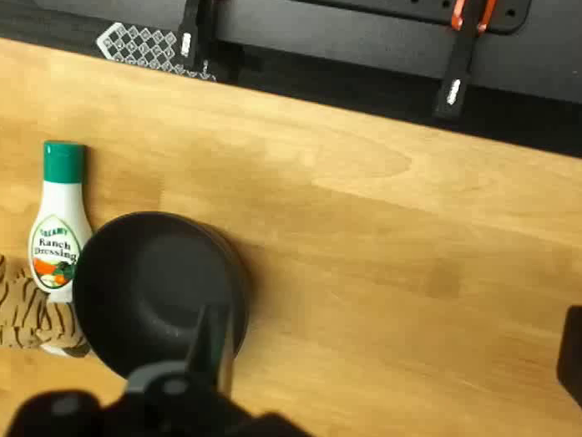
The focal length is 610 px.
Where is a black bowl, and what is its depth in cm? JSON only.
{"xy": [161, 269], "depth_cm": 61.5}
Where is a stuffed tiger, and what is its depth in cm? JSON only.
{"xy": [12, 319], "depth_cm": 58.6}
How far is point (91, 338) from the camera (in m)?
0.584
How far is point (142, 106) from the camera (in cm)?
58.6
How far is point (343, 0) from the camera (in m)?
0.516
